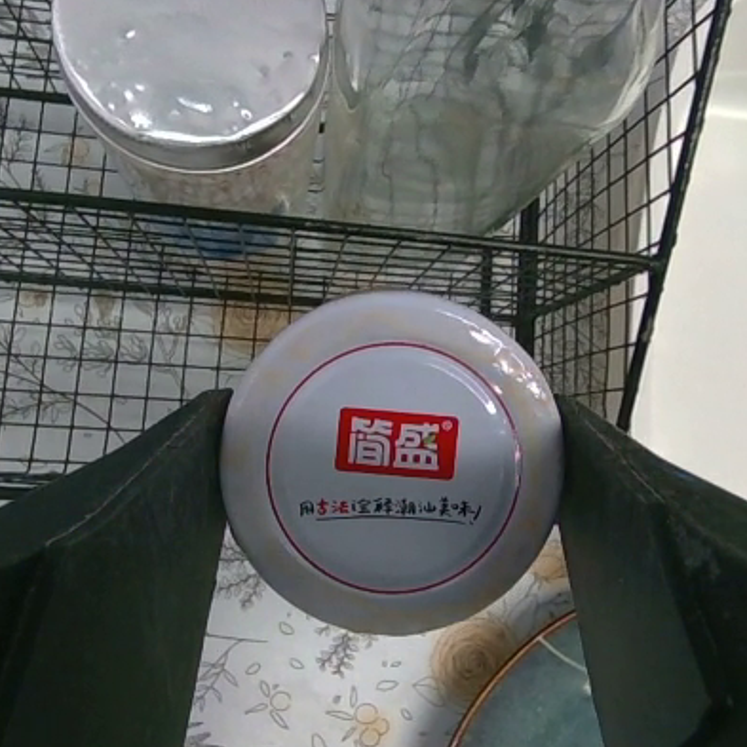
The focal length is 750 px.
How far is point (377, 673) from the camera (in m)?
0.32
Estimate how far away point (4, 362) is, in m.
0.31
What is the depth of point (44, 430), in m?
0.31
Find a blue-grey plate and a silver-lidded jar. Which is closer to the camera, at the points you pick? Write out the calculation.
Blue-grey plate: at (533, 725), depth ~ 31.2 cm
Silver-lidded jar: at (191, 21), depth ~ 15.5 cm
Depths: 15.5 < 31.2
Answer: silver-lidded jar
